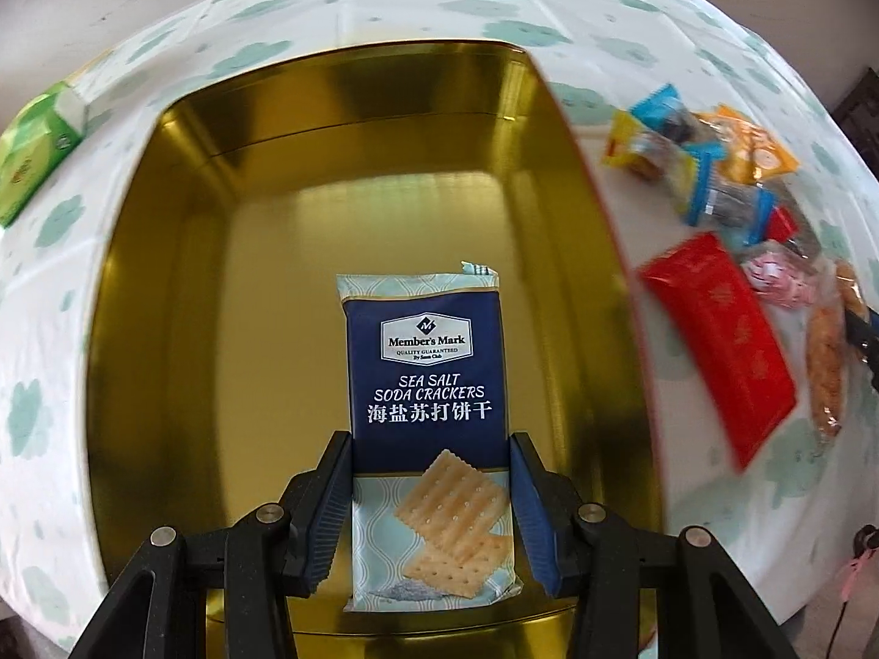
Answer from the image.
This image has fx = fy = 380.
Q: Viewing this photo on a small screen that starts at the top and scrolls down, which of the red packet at pixel (697, 281) or the blue cracker packet at pixel (432, 516) comes into view first?
A: the red packet
Q: Suppose a light puff of air blows the red packet at pixel (697, 281) slightly toward the camera's left. Do the red packet at pixel (697, 281) and the blue cracker packet at pixel (432, 516) end up further apart or closer together?
A: closer together
Q: To drag the red packet at pixel (697, 281) away from the centre of the photo, which way should it be pulled, right or left?
A: right
